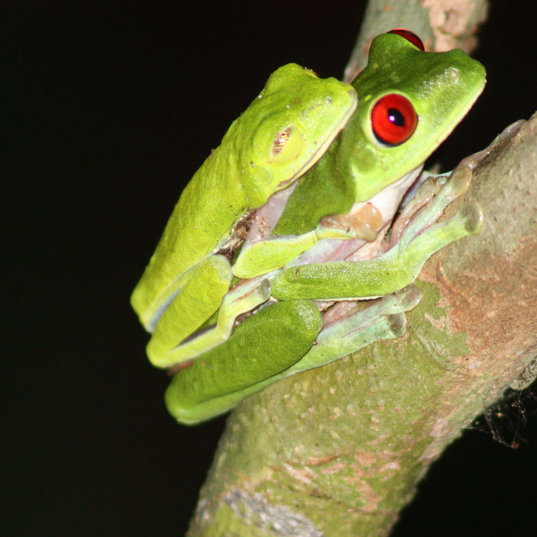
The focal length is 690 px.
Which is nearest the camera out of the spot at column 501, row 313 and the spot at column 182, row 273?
spot at column 501, row 313

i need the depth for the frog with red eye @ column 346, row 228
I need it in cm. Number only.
9.4

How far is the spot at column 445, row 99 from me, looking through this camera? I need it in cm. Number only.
8.4

